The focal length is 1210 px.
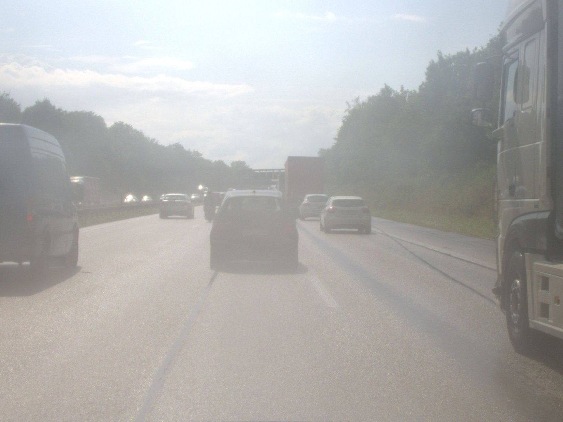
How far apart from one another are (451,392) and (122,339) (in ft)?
13.6

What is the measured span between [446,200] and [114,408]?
7246 centimetres

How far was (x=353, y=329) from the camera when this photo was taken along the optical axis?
13299 mm

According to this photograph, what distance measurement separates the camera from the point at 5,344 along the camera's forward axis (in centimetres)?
1160

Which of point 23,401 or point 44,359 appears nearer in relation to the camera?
point 23,401

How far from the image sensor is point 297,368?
33.8ft

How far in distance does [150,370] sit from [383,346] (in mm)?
2704

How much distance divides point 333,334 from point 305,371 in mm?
2733

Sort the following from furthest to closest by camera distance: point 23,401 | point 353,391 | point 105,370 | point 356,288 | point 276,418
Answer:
point 356,288 → point 105,370 → point 353,391 → point 23,401 → point 276,418

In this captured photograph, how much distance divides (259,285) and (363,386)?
9981 millimetres

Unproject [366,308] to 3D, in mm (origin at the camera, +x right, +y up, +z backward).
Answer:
(1099, -1261, -15678)

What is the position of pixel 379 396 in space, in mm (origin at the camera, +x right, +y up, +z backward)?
(715, -1350, -8829)

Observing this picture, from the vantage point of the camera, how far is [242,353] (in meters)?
11.2

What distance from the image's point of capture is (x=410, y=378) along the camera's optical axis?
978 cm

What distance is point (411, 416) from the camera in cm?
810

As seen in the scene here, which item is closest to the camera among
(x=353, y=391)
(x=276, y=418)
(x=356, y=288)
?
(x=276, y=418)

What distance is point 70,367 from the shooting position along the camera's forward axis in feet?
33.3

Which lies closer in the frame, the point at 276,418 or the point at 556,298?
the point at 276,418

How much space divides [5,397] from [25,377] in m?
0.97

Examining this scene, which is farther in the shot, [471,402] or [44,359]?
[44,359]

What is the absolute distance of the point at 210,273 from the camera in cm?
2190

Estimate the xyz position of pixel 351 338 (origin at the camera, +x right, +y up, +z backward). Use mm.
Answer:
(721, -1307, -12466)

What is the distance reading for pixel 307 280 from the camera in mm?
20135
